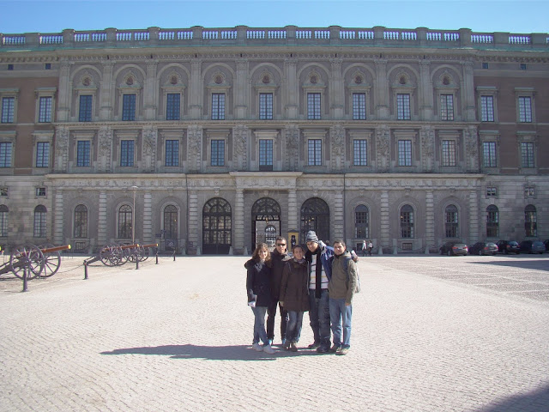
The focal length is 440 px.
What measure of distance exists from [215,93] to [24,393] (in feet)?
121

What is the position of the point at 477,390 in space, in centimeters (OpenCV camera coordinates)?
(265, 241, 578)

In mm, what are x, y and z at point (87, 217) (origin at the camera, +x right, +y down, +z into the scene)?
(-16702, 1037, 39656)

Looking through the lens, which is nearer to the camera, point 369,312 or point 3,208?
point 369,312

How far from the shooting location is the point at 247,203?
128ft

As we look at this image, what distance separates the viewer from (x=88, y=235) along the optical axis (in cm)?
3953

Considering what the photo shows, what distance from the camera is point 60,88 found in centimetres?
4059

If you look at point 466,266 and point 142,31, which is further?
point 142,31

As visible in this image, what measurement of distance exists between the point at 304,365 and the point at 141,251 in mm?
24893

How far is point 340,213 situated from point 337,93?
428 inches

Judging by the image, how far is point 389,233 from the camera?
3919 centimetres

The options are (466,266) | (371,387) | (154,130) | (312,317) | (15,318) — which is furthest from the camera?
(154,130)

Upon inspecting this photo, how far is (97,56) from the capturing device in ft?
133

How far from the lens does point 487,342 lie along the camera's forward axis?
8195 millimetres

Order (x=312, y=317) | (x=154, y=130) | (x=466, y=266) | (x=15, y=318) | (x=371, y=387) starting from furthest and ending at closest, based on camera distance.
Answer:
(x=154, y=130) → (x=466, y=266) → (x=15, y=318) → (x=312, y=317) → (x=371, y=387)

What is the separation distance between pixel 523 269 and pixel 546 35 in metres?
30.9

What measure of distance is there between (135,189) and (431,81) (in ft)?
91.1

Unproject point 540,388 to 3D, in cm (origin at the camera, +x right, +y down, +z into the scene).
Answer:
(352, 241, 585)

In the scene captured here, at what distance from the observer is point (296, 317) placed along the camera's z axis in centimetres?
800

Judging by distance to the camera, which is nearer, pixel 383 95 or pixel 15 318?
pixel 15 318

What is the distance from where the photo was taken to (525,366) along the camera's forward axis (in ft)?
22.1

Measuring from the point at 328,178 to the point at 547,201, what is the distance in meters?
20.9

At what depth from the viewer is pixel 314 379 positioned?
20.7 ft
